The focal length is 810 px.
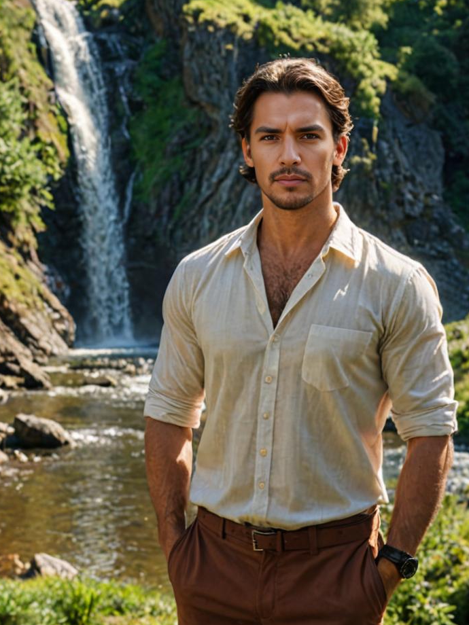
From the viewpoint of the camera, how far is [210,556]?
8.89 ft

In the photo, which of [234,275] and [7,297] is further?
[7,297]

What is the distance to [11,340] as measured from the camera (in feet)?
73.8

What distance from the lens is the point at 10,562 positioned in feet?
30.2

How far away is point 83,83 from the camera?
35.1 meters

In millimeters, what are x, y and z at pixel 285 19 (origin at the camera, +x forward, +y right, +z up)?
(35078, 2186, 12663)

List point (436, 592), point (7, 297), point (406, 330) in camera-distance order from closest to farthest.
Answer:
point (406, 330)
point (436, 592)
point (7, 297)

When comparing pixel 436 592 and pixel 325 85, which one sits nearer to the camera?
pixel 325 85

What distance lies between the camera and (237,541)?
105 inches

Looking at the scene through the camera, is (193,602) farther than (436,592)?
No

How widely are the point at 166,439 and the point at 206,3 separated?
115 feet

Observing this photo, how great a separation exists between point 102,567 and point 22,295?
55.8 feet

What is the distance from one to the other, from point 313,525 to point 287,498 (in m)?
0.12

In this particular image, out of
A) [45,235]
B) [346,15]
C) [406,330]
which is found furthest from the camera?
[346,15]

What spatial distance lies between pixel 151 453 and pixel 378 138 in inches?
1344

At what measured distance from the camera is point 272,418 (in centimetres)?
264

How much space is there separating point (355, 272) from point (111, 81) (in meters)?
35.4

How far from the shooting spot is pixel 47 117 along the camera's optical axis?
106 feet

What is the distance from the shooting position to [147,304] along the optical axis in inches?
1322

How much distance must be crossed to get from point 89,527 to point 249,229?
8.43m

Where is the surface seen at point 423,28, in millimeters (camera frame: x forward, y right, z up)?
(43614, 10156, 15224)

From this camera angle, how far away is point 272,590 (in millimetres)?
2560

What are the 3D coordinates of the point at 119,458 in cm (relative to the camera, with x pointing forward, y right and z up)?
(1388, -197, -252)
